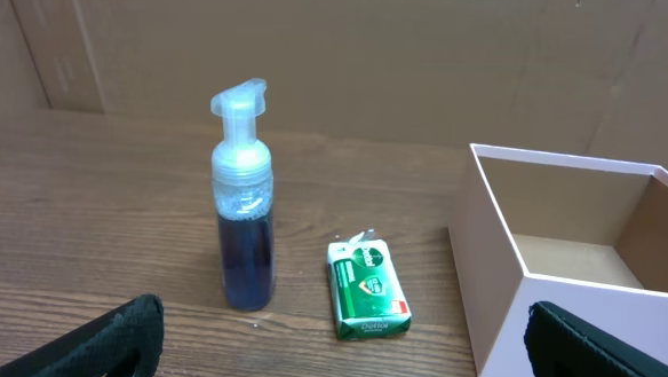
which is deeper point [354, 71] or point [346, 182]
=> Looks like point [354, 71].
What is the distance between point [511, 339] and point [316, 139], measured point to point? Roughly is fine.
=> About 18 in, straight-line.
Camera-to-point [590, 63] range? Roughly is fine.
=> I'd estimate 21 in.
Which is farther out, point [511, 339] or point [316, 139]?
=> Point [316, 139], by depth.
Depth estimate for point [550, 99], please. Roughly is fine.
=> The camera is 22 in from point [550, 99].
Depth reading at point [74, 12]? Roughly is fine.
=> About 23 in.
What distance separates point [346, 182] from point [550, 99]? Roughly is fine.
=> approx 14 in
